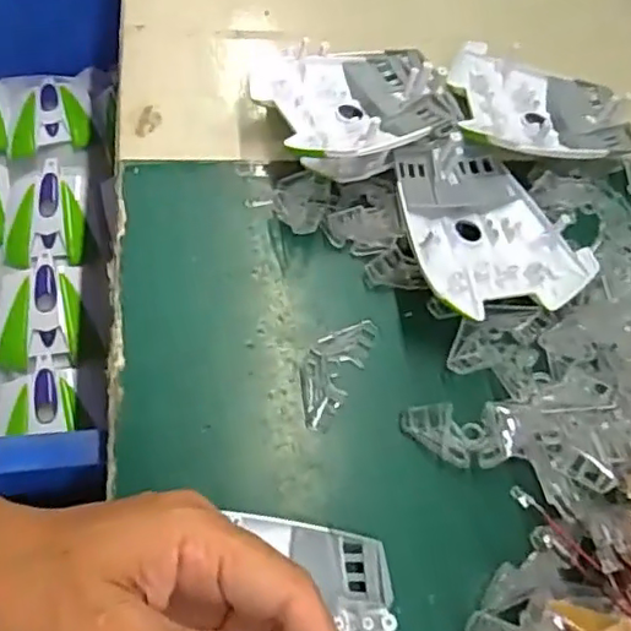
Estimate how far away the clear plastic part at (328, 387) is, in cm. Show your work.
Edges: (368, 320), (306, 426)
Physical size ≈ 6.6 cm
Size in pixels = √((368 - 306)² + (426 - 320)²) = 123 px
Focal length ≈ 700 px
Depth = focal length × physical size / size in pixels = 700 × 6.6 / 123 = 37.6 cm
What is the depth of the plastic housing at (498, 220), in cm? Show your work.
Edges: (396, 152), (558, 309)
Physical size ≈ 12.9 cm
Size in pixels = √((558 - 396)² + (309 - 152)²) = 226 px
Depth = focal length × physical size / size in pixels = 700 × 12.9 / 226 = 40.0 cm
